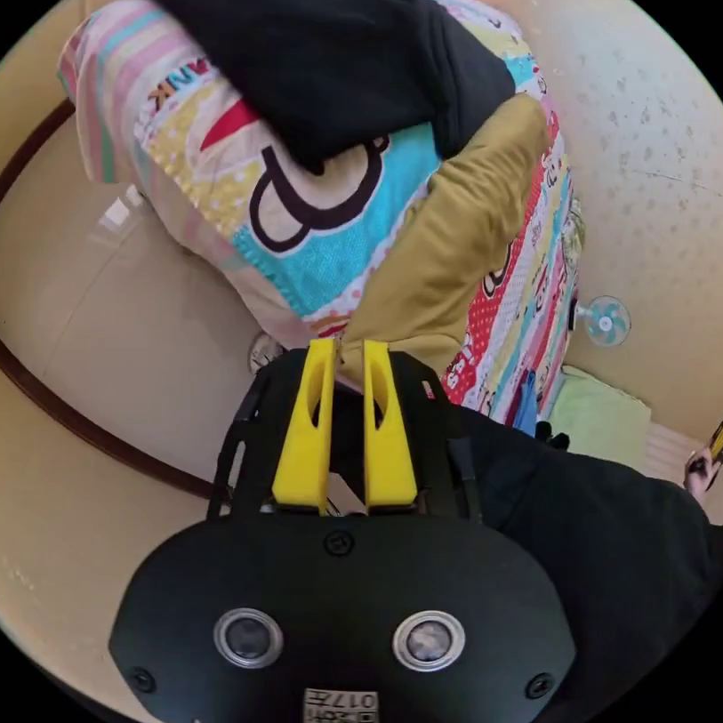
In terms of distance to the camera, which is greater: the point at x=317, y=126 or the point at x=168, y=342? The point at x=168, y=342
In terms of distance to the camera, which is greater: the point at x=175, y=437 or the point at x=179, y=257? The point at x=175, y=437
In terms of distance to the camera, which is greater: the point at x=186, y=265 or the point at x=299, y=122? The point at x=186, y=265
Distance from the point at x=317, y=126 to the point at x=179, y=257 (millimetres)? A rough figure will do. 612 mm
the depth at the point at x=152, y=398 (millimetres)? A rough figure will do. 585 mm
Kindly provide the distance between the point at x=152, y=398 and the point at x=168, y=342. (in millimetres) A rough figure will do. 185 mm
